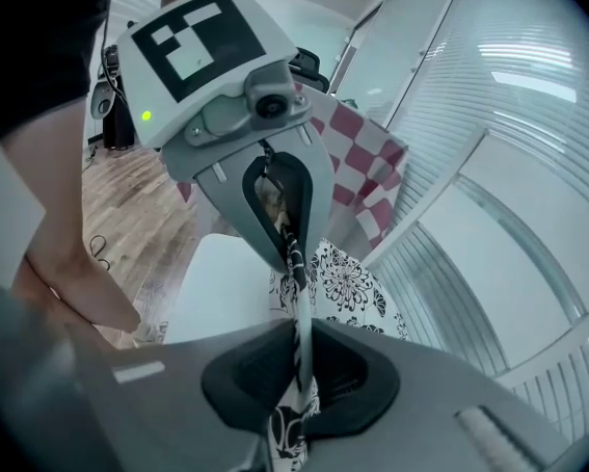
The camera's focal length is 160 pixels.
Input: Hey, which is nearer the camera, point (230, 191) or point (242, 295)?
Output: Point (230, 191).
Input: Hey, which is nearer the camera, point (412, 123) or the seat at (223, 287)?
Output: The seat at (223, 287).
Input: Hey, which is nearer the camera, point (185, 306) or point (169, 154)?
Output: Point (169, 154).
Input: What distance separates point (337, 143) from the camera?
Output: 39.1 cm.
Input: Report the depth value at point (387, 154).
Output: 40.1 cm.
Input: Distance from point (242, 295) to the seat at (223, 287)?
Output: 3.5 cm.
